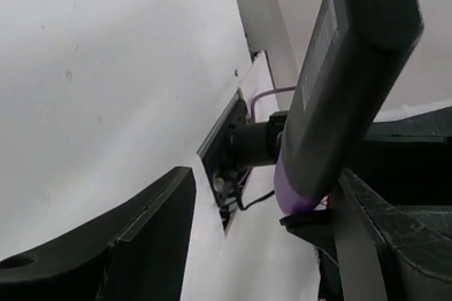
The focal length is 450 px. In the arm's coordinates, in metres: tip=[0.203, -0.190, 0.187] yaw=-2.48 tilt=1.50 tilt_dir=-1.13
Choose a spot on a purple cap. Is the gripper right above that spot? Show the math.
Purple cap: at (293, 203)
Going straight down, the gripper lands: left of the image
Error right in the image ≈ 0.000 m
Error up in the image ≈ -0.010 m
Image right, in the arm's axes = (cos(yaw), sin(yaw)) = (cos(-2.48), sin(-2.48)) = (-0.789, -0.614)
Image up, in the arm's axes = (-sin(yaw), cos(yaw)) = (0.614, -0.789)
Move = error right × image right + error up × image up = 0.000 × (-0.789, -0.614) + (-0.010) × (0.614, -0.789) = (-0.006, 0.008) m
Target = tip + move = (0.203, -0.190) + (-0.006, 0.008) = (0.197, -0.182) m
Length of the move = √((-0.006)² + 0.008²) = 0.010 m
Lined up (within 0.02 m)? 0.010 < 0.02, so yes
